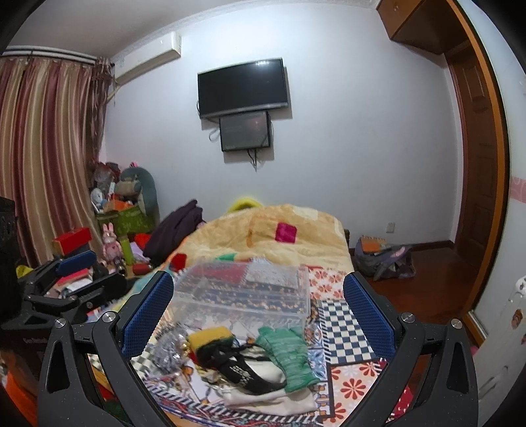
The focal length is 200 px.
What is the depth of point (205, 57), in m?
1.35
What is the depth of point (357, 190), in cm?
147.8
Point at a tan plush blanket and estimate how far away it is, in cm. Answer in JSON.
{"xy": [309, 236], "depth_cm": 80.0}
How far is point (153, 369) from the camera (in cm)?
22.3
